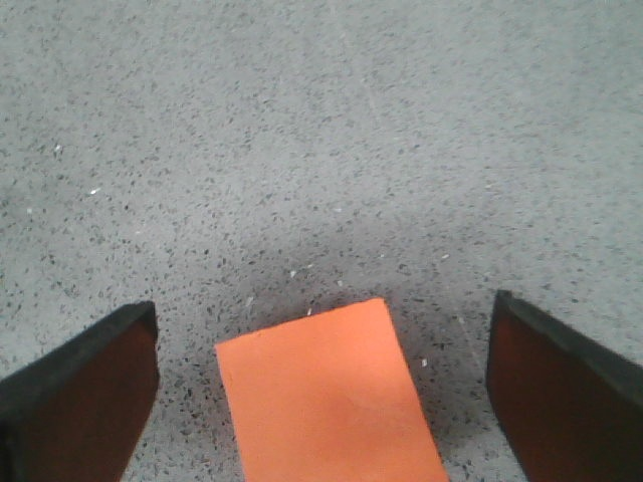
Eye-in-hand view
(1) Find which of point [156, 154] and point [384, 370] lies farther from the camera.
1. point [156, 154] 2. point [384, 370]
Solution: 1
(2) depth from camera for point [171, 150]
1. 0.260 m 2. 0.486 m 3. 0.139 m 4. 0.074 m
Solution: 1
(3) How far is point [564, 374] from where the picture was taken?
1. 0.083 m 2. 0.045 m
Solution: 1
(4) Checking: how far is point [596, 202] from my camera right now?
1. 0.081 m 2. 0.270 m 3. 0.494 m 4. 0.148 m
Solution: 2
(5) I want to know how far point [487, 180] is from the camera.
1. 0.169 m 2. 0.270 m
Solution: 2
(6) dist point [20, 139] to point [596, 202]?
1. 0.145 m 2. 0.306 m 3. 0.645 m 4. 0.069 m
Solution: 2
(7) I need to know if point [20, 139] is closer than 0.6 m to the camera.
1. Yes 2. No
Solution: 1
